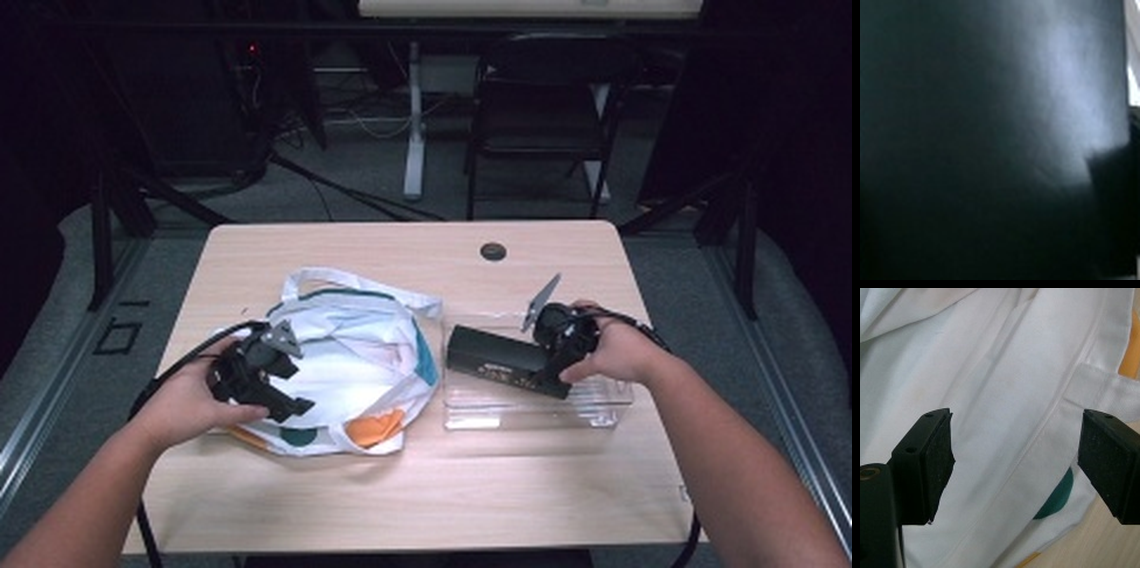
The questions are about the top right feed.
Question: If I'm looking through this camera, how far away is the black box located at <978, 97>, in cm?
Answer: 8.4

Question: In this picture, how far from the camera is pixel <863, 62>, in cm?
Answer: 8.1

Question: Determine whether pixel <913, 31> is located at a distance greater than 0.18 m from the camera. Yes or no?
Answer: no

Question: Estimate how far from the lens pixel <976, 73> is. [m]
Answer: 0.083

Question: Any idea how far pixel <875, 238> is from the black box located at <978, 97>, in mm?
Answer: 28

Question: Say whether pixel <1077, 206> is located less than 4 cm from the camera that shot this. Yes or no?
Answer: no

